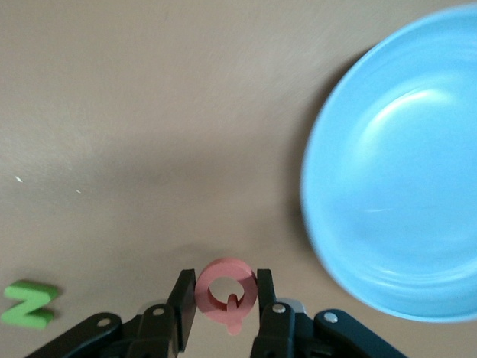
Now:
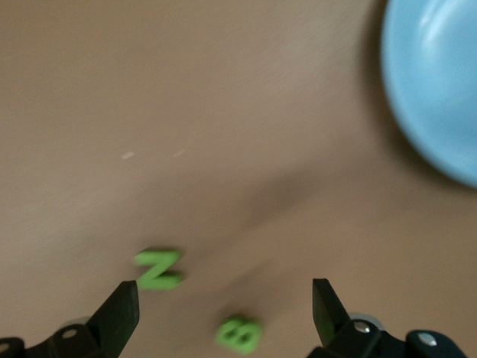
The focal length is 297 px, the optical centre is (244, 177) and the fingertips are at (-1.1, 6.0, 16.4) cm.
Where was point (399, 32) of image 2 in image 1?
[327, 136]
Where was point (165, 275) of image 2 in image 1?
[36, 313]
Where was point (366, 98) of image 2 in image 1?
[283, 186]
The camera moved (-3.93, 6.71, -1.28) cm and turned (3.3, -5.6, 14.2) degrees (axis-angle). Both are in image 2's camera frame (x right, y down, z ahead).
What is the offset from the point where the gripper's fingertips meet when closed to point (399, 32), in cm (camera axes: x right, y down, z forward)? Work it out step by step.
Match in image 1: (327, 136)
Lens distortion: small
With the camera's turn undone = (327, 136) rotated by (-3.3, 5.6, -14.2) degrees = (347, 129)
Shift in y = 129 - 32 = 97 px
Pixels from centre = 129 - 177 = -48 px
Depth = (focal length * move down - pixels from centre * move ahead) / shift = (297 * 6.71 - (-48) * (-1.28)) / 97 = (1992.87 - 61.44) / 97 = 1931.43 / 97 = 19.9 cm
Right of the camera = (x - centre x) * depth / focal length = (399 - 244) * 19.9 / 297 = 10.4 cm
Down from the camera = (y - centre y) * depth / focal length = (32 - 177) * 19.9 / 297 = -9.7 cm
Offset = (right, down, depth) - fingertips = (10.4, -9.7, 19.9) - (-1.1, 6.0, 16.4) = (11.5, -15.7, 3.5) cm
If I closed now, would that point be between the fingertips? no
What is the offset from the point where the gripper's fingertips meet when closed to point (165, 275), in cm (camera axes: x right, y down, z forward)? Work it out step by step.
Match in image 1: (36, 313)
Lens distortion: small
With the camera's turn undone = (36, 313) rotated by (-3.3, 5.6, -14.2) degrees = (110, 369)
Shift in y = 369 - 275 = 94 px
Pixels from centre = 369 - 177 = 192 px
Depth = (focal length * move down - pixels from centre * move ahead) / shift = (297 * 6.71 - 192 * (-1.28)) / 94 = (1992.87 - (-245.76)) / 94 = 2238.63 / 94 = 23.8 cm
Right of the camera = (x - centre x) * depth / focal length = (165 - 244) * 23.8 / 297 = -6.3 cm
Down from the camera = (y - centre y) * depth / focal length = (275 - 177) * 23.8 / 297 = 7.9 cm
Offset = (right, down, depth) - fingertips = (-6.3, 7.9, 23.8) - (-1.1, 6.0, 16.4) = (-5.2, 1.9, 7.4) cm
If I closed now, would that point be between the fingertips? no
